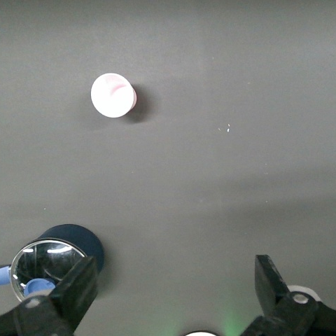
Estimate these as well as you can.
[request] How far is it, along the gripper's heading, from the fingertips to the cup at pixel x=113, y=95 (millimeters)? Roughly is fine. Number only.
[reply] 356
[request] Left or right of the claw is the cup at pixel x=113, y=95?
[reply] left
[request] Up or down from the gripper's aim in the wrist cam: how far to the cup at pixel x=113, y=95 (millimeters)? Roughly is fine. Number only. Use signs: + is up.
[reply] 172
